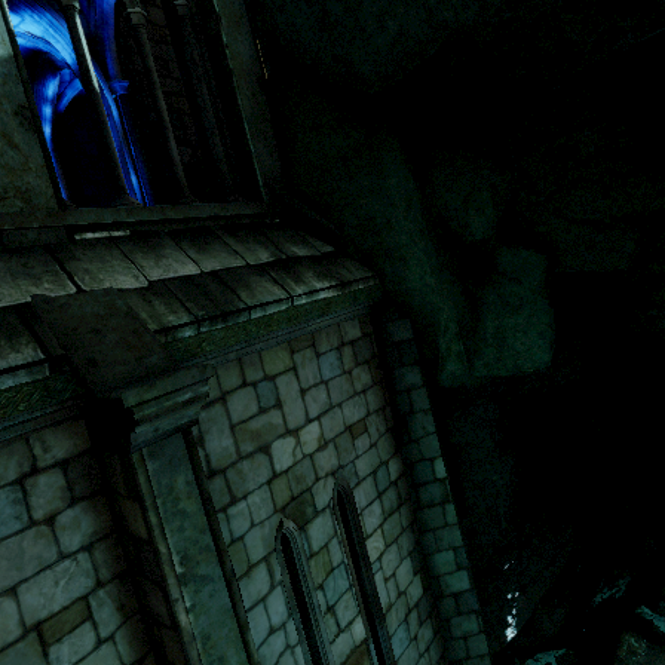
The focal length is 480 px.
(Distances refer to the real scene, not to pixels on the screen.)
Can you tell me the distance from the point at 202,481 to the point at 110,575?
3.28 ft

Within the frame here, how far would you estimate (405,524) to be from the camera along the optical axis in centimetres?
651

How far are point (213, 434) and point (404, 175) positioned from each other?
3851 mm

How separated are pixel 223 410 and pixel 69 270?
1.83 meters

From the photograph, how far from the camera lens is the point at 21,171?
384cm

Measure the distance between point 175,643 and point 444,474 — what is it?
437cm

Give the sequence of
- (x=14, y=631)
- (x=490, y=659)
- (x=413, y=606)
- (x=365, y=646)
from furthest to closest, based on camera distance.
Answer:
(x=490, y=659), (x=413, y=606), (x=365, y=646), (x=14, y=631)

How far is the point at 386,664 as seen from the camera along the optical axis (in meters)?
5.86

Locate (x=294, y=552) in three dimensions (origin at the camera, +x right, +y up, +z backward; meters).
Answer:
(-0.41, -2.33, -4.94)

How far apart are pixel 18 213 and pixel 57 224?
31 cm

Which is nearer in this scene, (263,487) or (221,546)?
(221,546)

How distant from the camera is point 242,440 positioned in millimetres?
4562

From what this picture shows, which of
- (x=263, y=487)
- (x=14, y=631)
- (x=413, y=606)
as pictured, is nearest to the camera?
(x=14, y=631)

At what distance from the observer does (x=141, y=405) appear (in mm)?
2908

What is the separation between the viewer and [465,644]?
22.6 feet

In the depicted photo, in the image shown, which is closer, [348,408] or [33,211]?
[33,211]

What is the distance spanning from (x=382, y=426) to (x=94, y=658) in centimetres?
407

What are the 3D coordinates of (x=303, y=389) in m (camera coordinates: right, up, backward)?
(-0.34, -0.66, -5.30)

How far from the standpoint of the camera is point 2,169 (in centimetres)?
373

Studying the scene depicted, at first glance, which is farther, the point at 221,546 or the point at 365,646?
the point at 365,646

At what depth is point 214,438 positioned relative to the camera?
14.1 ft

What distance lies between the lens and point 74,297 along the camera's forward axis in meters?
3.60

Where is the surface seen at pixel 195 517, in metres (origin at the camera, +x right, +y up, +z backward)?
(-1.03, -1.39, -3.44)
